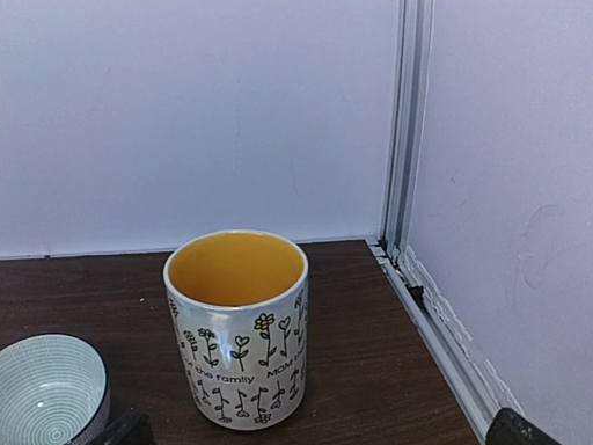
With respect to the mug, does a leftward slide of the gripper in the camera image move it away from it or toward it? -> toward it
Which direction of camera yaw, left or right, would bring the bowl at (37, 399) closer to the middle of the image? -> left
